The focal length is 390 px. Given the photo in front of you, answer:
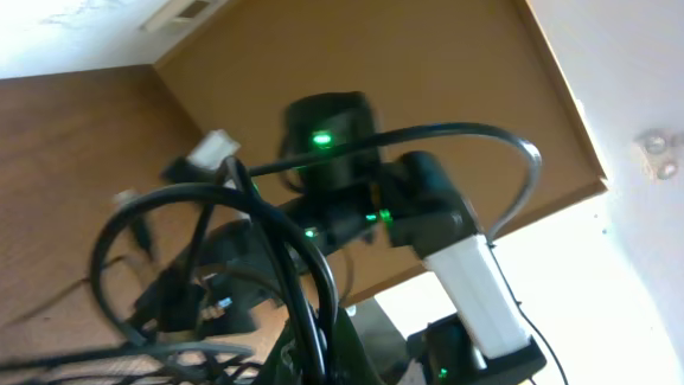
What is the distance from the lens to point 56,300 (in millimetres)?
442

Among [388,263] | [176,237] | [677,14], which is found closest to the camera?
[176,237]

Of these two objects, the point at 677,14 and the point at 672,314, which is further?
the point at 672,314

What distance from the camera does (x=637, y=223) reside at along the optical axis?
1795 millimetres

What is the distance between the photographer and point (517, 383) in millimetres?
421

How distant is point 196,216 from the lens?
2.530 ft

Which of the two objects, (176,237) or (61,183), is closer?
(61,183)

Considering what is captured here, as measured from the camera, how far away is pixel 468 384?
1.388 ft

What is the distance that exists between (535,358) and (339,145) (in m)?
0.32

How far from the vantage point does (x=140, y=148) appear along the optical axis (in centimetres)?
72.4

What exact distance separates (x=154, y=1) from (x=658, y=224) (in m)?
2.15

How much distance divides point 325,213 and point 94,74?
66.8cm

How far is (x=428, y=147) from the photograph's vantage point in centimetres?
95.6

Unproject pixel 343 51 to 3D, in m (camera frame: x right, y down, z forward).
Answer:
(0.002, -0.335, 0.912)

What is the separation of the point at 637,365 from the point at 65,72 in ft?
9.03

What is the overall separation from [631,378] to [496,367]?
2.35 m

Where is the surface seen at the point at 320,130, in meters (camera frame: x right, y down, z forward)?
(-0.015, -0.044, 0.272)

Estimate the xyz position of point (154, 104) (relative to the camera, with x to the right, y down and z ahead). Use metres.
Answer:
(-0.423, -0.198, 0.849)

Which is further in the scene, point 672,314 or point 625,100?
point 672,314

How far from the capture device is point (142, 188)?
672mm

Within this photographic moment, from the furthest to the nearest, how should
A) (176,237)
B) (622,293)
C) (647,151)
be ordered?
(622,293) → (647,151) → (176,237)

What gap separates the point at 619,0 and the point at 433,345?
5.124 feet

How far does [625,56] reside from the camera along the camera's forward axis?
147.6cm
